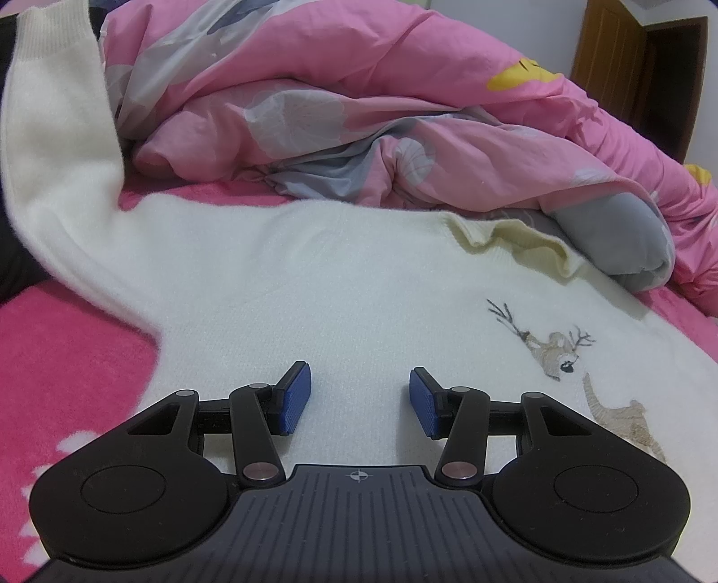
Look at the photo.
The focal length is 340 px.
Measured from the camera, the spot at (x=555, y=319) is 249 mm away.
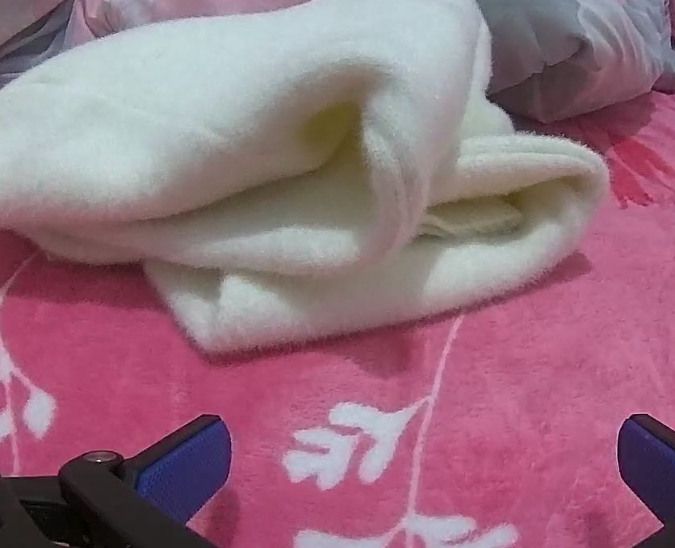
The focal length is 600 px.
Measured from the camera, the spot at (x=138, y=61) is 253 mm away.
